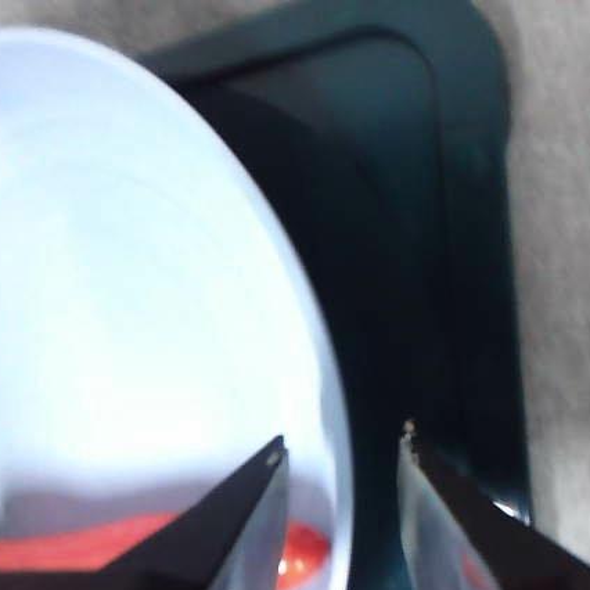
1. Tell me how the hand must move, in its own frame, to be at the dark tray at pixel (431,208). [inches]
Right 0.7 in, up 1.9 in and forward 1.2 in
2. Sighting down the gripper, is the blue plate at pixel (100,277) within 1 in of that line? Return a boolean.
False
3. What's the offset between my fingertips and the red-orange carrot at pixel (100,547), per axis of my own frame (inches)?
Left 2.4 in, down 1.3 in and forward 0.8 in
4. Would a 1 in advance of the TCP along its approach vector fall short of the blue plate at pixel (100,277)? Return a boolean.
True
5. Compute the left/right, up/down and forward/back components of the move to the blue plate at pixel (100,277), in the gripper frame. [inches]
Left 2.7 in, up 0.9 in and forward 2.5 in
